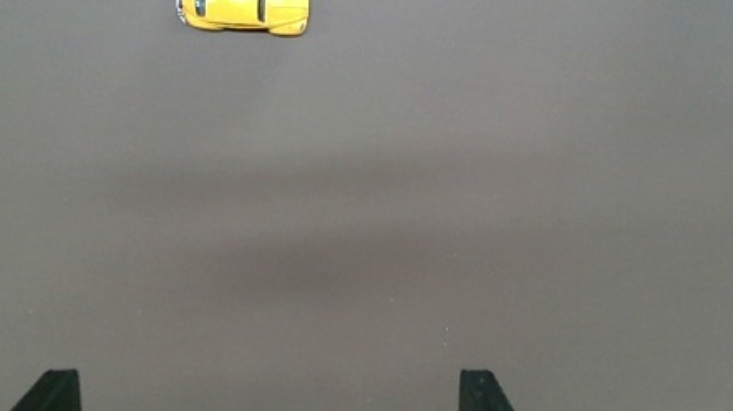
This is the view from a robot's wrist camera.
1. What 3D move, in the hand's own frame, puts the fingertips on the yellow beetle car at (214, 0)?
left 71 mm, then up 143 mm, then forward 372 mm
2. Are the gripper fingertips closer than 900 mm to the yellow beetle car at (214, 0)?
yes
